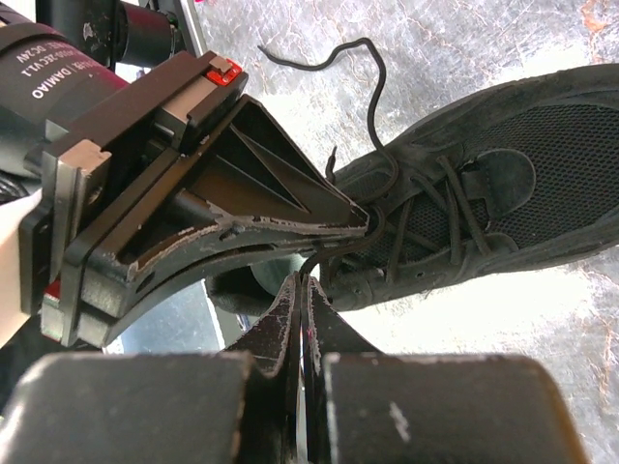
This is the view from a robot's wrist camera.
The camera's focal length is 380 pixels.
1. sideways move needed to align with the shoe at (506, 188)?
My estimate is 3.5in to the right.
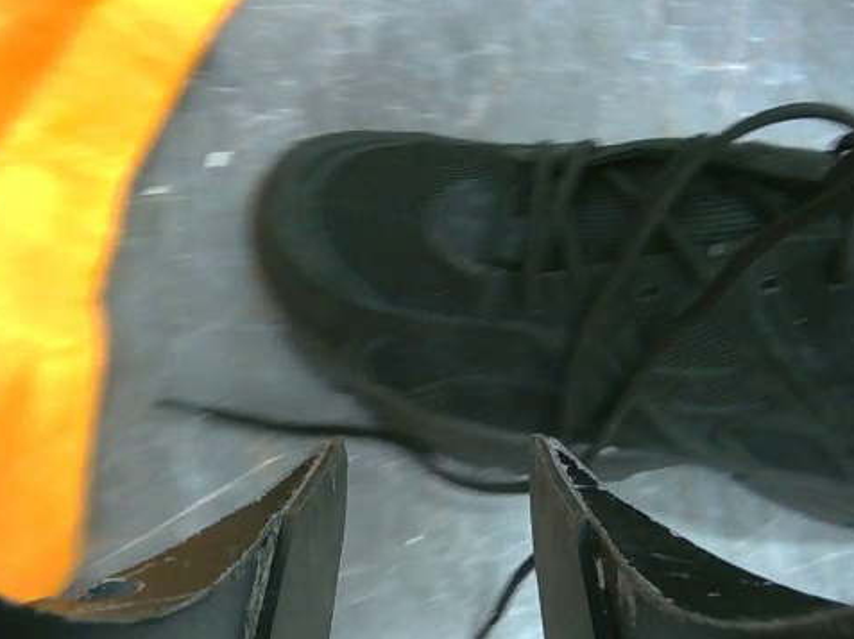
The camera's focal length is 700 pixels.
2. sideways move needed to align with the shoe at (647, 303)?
My estimate is 2.2in to the right.
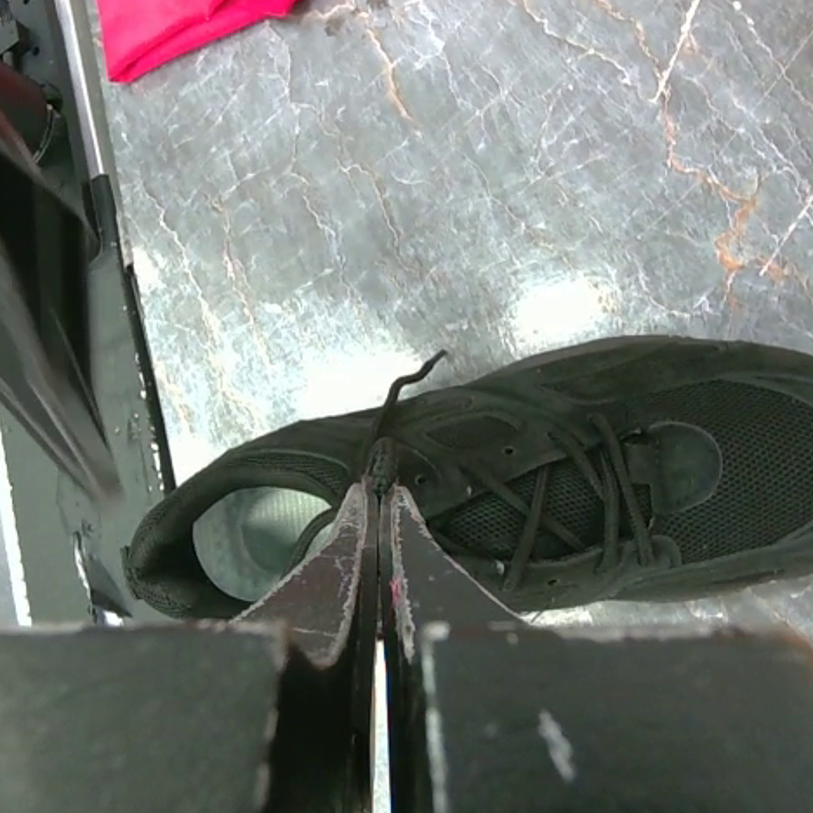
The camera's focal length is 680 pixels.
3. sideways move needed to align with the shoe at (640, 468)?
My estimate is 3.2in to the right.
